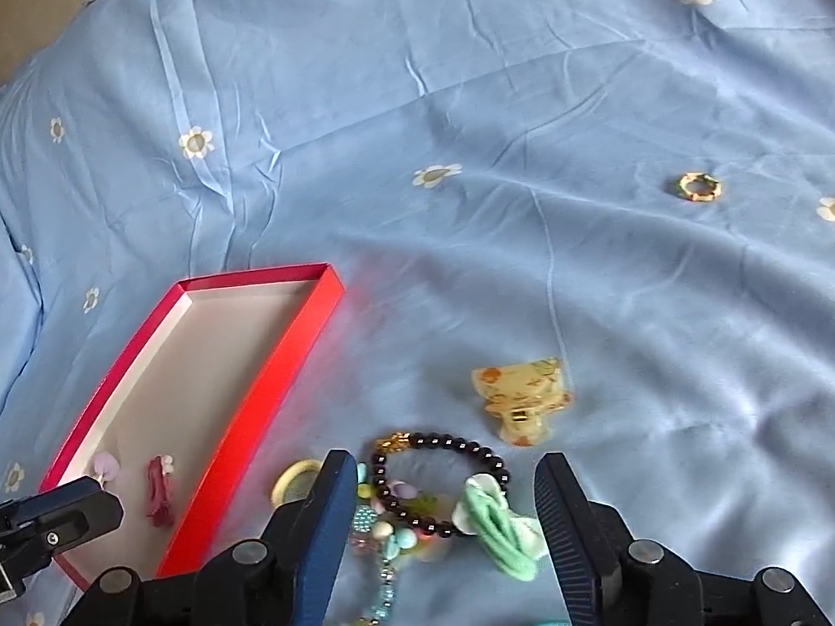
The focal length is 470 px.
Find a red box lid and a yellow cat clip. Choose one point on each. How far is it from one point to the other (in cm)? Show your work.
Red box lid: at (249, 419), depth ≈ 26.2 cm
Yellow cat clip: at (520, 401), depth ≈ 19.9 cm
Difference across the image ≈ 14.9 cm
Depth difference = 26.2 − 19.9 = 6.3 cm
Straight-line distance = √(difference across the image² + depth difference²) = √(14.9² + 6.3²) = 16.2 cm
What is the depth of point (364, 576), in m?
0.19
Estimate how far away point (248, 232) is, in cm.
48.4
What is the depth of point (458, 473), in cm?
21.2
